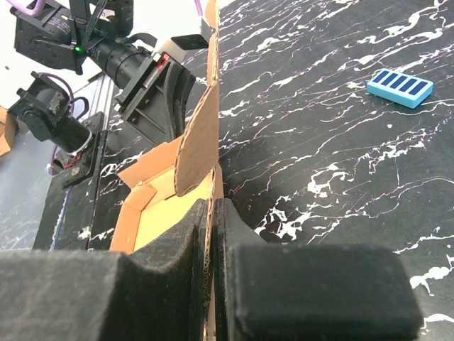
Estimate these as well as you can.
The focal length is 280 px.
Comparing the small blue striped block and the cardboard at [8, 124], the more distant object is the cardboard.
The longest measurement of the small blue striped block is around 6.0 cm.
